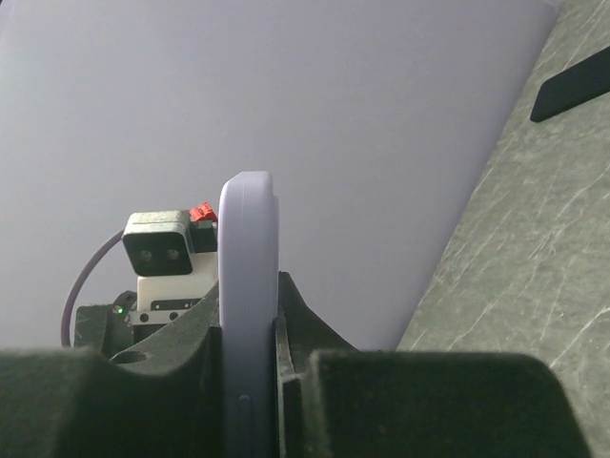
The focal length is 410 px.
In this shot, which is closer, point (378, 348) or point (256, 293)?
point (256, 293)

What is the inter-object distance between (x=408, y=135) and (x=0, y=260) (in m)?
0.769

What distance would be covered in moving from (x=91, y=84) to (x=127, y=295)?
20.08 inches

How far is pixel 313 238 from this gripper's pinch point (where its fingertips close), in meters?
0.608

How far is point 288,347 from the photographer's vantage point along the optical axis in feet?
0.261

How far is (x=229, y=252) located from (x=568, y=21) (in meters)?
0.814

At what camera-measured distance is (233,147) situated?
72.8 cm

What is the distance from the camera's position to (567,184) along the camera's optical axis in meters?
0.523

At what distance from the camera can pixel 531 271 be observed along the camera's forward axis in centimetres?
51.5

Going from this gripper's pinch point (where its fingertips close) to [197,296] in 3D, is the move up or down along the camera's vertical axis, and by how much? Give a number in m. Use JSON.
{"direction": "down", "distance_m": 0.027}

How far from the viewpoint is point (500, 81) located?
2.523 ft

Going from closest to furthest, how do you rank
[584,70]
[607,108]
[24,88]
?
[607,108], [584,70], [24,88]

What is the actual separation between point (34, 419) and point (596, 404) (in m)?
0.453

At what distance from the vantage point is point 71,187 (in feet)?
2.304

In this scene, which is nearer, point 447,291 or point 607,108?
point 607,108

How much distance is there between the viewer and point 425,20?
2.450 ft

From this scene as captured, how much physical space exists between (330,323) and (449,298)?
0.728 ft

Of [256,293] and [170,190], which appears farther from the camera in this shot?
[170,190]

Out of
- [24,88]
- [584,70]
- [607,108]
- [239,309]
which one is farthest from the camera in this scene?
[24,88]

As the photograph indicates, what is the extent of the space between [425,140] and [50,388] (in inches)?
31.01

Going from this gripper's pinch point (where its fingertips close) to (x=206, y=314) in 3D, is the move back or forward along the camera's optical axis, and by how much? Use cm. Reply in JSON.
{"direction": "back", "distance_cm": 4.9}

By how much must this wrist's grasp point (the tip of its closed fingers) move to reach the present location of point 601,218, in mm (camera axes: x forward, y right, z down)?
(306, 327, -30)

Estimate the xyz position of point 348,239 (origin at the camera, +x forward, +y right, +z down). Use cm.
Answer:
(76.3, 7.7, 2.0)

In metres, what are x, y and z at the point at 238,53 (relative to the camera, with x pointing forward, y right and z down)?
(0.716, -0.117, -0.307)

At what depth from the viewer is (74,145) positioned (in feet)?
2.289

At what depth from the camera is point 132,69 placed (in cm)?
69.9

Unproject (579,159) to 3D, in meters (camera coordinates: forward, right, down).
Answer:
(0.524, 0.331, -0.084)
